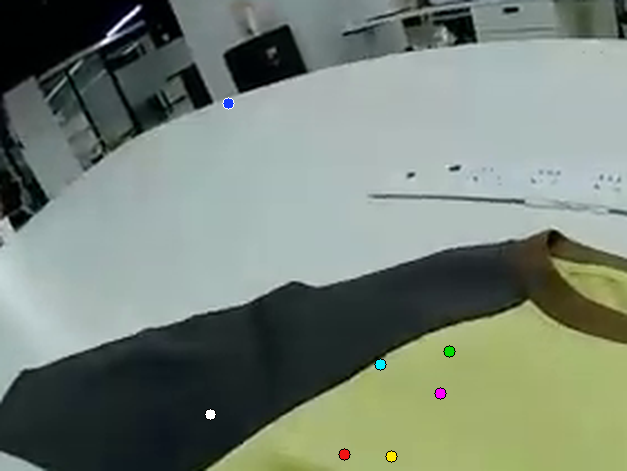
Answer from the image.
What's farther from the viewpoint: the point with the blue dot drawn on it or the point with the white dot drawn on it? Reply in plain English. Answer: Of the point with the blue dot drawn on it and the point with the white dot drawn on it, the more distant from the viewpoint is the point with the blue dot drawn on it.
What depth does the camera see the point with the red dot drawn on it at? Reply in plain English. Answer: From where the picture was taken, the point with the red dot drawn on it is about 0.161 m away.
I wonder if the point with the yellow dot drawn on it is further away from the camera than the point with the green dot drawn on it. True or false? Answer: False
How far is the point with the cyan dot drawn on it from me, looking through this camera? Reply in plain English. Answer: The distance from the camera to the point with the cyan dot drawn on it comes out to 0.196 m.
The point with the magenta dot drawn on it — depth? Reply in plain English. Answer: The point with the magenta dot drawn on it sits 0.168 m from the camera.
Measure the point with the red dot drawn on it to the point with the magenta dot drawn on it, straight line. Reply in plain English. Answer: distance from the point with the red dot drawn on it to the point with the magenta dot drawn on it is roughly 0.044 m
